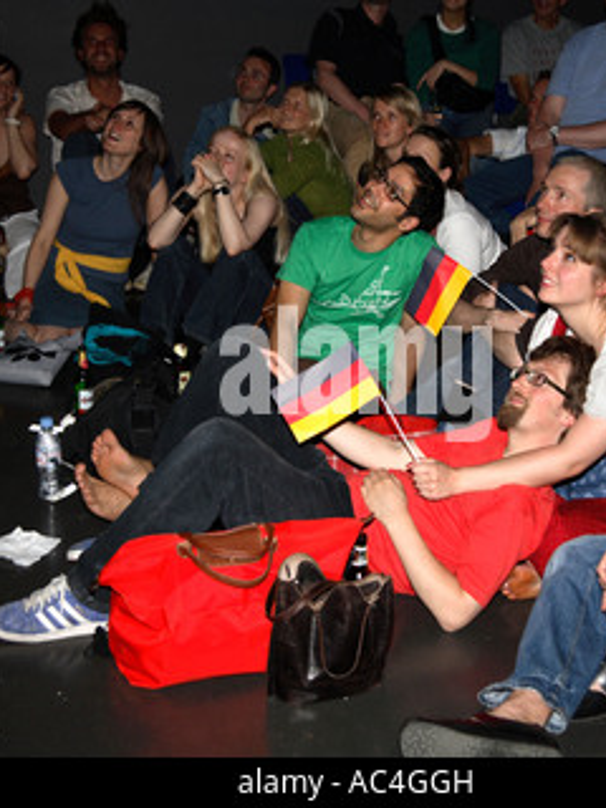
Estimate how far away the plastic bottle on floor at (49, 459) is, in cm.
368.9
